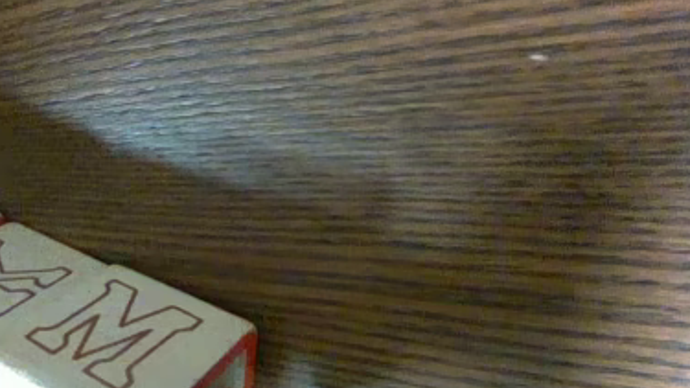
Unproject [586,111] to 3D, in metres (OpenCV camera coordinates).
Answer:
(0.025, -0.009, 0.068)

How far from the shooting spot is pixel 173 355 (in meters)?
0.085

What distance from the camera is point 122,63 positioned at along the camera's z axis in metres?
0.089

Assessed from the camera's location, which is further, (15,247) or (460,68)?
(15,247)

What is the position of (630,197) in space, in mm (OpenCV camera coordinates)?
(30, 1, 70)

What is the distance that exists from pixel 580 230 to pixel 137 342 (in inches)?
2.44

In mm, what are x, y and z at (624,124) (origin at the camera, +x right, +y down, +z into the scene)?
(28, -7, 67)

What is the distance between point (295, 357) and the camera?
97 millimetres

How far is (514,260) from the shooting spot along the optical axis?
7.7 centimetres

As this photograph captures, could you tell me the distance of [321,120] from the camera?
0.263 feet

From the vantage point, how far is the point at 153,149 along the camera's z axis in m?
0.093

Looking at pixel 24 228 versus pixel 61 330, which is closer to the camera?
pixel 61 330

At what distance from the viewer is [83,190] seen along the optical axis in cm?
10.3

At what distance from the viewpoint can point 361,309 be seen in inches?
3.48

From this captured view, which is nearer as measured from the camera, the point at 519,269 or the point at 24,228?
the point at 519,269

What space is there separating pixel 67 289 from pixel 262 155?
0.043 metres

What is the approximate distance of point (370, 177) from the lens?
80 millimetres

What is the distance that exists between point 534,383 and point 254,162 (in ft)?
0.157

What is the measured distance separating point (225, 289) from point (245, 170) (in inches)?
0.90

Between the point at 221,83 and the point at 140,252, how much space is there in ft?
0.123

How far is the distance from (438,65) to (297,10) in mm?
19
